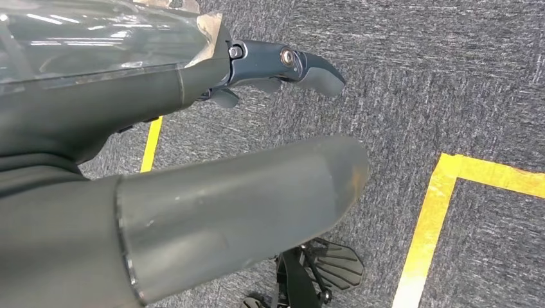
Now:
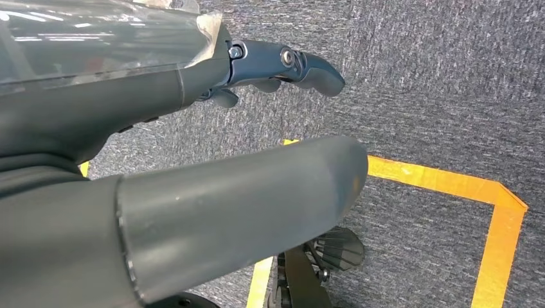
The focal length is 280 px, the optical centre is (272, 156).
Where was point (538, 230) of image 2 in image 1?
out of view
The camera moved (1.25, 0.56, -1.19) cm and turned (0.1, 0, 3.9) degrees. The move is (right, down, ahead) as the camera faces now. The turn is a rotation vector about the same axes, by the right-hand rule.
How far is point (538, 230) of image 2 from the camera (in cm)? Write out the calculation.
In image 1: out of view, so can't triangulate
Depth ≈ 32.5 cm
